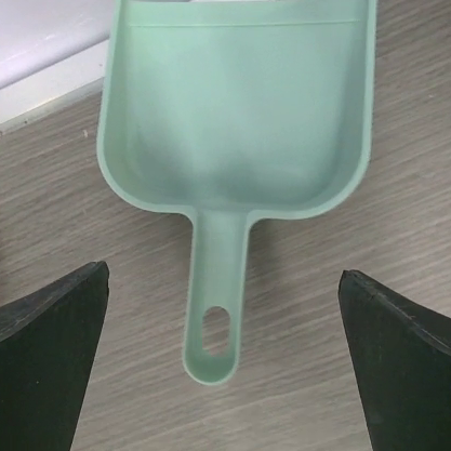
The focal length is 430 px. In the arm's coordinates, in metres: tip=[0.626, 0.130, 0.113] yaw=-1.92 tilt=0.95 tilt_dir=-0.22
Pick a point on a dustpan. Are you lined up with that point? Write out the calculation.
Dustpan: at (236, 108)
Spot straight below the gripper: (246, 270)
Offset right in the picture ≈ -0.008 m
Offset up in the picture ≈ 0.089 m
Picture right, in the arm's axes = (cos(yaw), sin(yaw)) = (cos(-1.92), sin(-1.92)) = (-0.342, -0.940)
Picture up, in the arm's axes = (-sin(yaw), cos(yaw)) = (0.940, -0.342)
Move = offset right * picture right + offset up * picture up = -0.008 * (-0.342, -0.940) + 0.089 * (0.940, -0.342) = (0.086, -0.023) m
New position = tip + move = (0.626, 0.130) + (0.086, -0.023) = (0.712, 0.107) m
Distance to move = sqrt(0.086^2 + (-0.023)^2) = 0.089 m
Lined up (within 0.02 m)? 0.089 >= 0.02, so no
